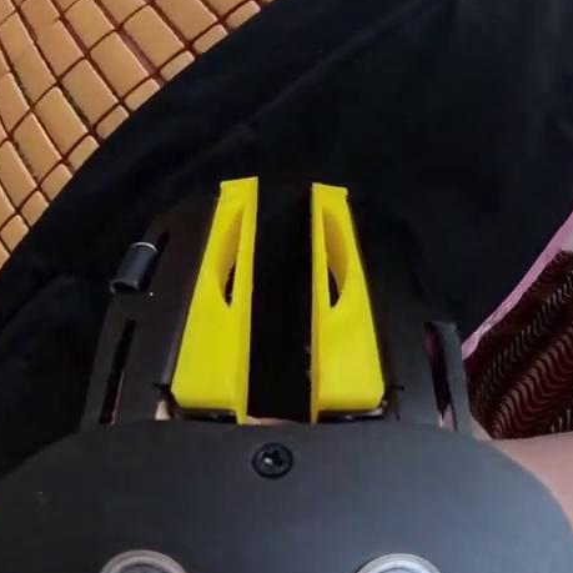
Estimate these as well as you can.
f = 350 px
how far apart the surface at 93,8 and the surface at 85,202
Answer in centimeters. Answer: 13.8 centimeters
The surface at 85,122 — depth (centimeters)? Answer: 18.1 centimeters
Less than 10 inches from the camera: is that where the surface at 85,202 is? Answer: Yep
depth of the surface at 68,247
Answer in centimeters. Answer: 18.3 centimeters
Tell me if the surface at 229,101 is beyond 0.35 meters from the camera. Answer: Nope
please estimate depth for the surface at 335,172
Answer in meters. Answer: 0.177 meters
